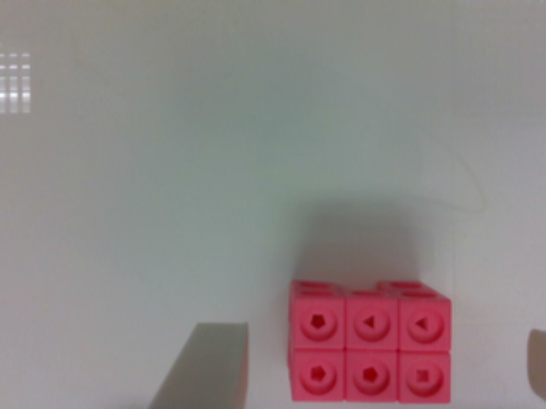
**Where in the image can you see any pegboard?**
I don't see any pegboard in this image.

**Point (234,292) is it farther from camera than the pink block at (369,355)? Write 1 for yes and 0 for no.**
1

